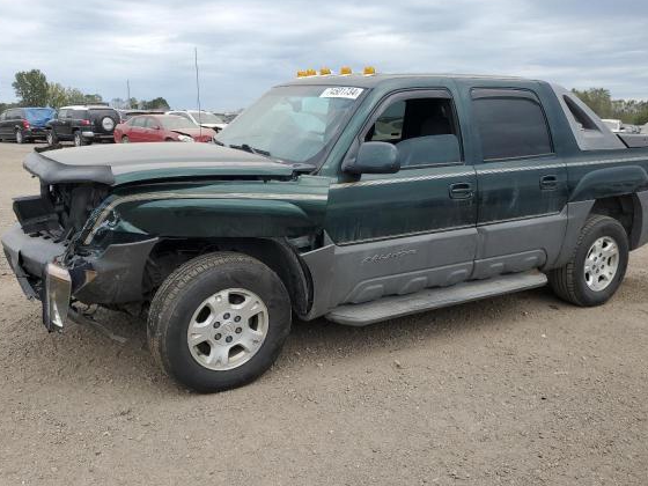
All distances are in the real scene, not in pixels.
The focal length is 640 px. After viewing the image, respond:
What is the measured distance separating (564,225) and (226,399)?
2950 mm

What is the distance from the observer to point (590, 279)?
534 cm

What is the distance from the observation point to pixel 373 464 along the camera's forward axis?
303cm

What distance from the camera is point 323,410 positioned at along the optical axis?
3.54 metres

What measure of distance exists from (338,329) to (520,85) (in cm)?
232

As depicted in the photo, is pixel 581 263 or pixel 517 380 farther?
pixel 581 263

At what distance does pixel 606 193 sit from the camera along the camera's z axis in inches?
204

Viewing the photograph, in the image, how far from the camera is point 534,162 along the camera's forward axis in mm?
4748

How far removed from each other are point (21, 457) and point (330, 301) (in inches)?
73.0

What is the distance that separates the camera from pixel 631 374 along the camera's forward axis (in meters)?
4.07

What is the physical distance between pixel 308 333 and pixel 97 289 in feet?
5.55

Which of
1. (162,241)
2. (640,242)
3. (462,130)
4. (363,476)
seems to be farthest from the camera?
(640,242)

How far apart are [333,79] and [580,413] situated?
2.75 metres

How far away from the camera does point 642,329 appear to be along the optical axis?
4899 millimetres

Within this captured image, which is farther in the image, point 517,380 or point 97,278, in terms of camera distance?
point 517,380

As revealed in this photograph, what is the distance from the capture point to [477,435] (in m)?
3.30

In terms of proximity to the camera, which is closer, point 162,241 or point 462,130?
point 162,241

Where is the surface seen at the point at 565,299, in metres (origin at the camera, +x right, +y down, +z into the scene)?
(2.07, 0.48, 5.42)

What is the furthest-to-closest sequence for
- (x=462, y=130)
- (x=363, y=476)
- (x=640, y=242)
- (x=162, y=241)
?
(x=640, y=242), (x=462, y=130), (x=162, y=241), (x=363, y=476)

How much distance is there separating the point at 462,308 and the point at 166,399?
2.66 meters

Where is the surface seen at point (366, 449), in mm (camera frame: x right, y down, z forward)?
(210, 1025, 3155)

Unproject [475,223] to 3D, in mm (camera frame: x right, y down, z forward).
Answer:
(1061, -134, 4458)

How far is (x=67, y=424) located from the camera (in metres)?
3.34
